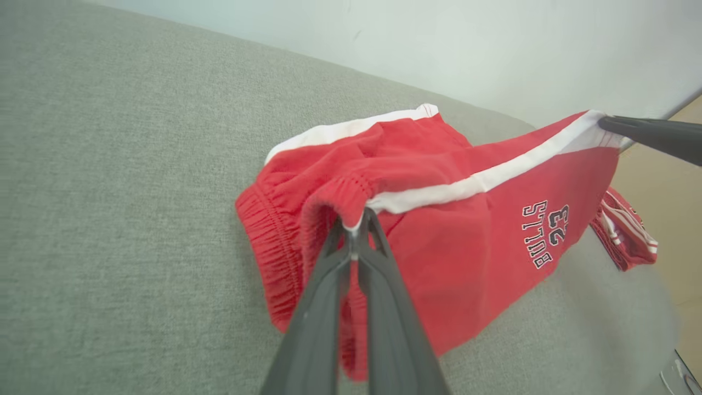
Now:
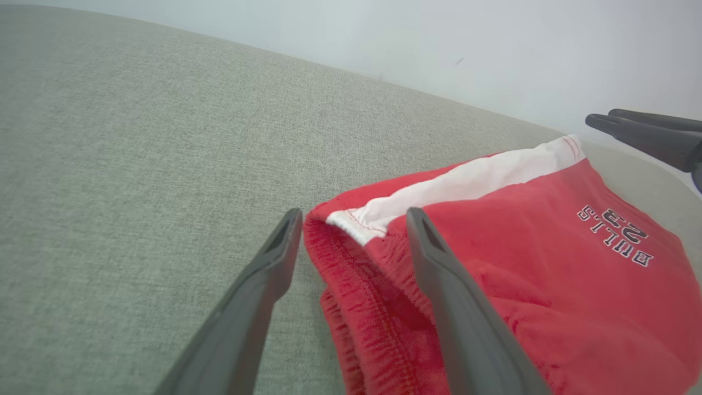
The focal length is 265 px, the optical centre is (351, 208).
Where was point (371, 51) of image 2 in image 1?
[274, 24]
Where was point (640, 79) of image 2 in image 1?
[508, 50]
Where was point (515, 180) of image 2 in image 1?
[380, 122]
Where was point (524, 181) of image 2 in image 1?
[389, 123]
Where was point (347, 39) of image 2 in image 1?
[250, 11]
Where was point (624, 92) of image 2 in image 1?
[497, 62]
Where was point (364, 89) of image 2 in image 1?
[257, 53]
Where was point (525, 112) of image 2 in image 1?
[420, 82]
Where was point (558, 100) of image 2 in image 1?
[445, 70]
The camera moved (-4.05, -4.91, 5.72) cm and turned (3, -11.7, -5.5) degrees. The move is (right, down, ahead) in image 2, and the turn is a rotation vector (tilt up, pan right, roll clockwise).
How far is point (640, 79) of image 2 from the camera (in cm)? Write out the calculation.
In image 1: (508, 50)
Lens distortion: too large to triangulate
Estimated depth ≈ 47.1 cm
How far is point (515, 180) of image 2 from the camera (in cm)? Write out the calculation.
In image 1: (380, 122)
Lens distortion: small
Corrected for the turn = (380, 122) rotated by (-3, 11.7, 5.5) degrees = (444, 139)
Shift in x = 444 - 515 = -71 px
Pixels from centre = 444 - 351 = 93 px
Depth = (focal length × move right - pixels from centre × move ahead) / shift = (265 × (-4.05) - 93 × 5.72) / (-71) = (-1073.25 - 531.96) / (-71) = -1605.21 / (-71) = 22.6 cm
